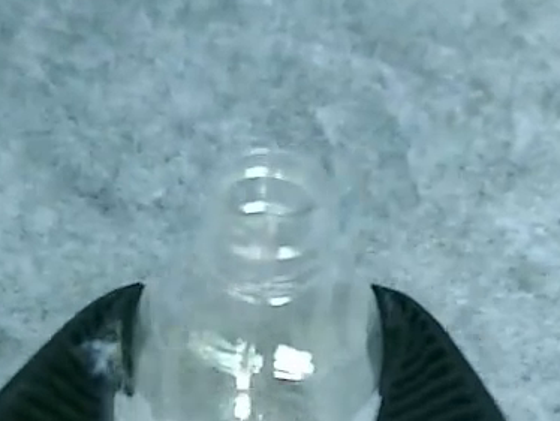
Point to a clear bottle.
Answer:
(262, 225)

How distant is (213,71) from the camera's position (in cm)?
10.9

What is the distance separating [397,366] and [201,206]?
45 millimetres

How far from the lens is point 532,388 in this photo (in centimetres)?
14.1

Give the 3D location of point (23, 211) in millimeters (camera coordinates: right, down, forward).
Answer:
(-51, 0, 134)

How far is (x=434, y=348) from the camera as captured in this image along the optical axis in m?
0.105

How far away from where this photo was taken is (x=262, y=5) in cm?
10.2

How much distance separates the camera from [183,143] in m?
0.118

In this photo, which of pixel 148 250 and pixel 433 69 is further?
pixel 148 250

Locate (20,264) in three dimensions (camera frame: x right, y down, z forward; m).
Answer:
(-0.055, 0.011, 0.143)

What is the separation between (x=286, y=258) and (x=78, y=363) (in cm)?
3.9

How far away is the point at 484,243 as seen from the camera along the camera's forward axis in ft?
0.399

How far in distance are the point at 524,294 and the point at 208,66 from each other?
0.071 m

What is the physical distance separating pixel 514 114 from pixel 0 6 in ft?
0.276

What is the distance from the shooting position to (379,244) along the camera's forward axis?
0.408 feet

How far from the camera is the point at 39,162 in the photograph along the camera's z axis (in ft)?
0.413

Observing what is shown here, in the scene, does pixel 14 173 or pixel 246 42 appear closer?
pixel 246 42
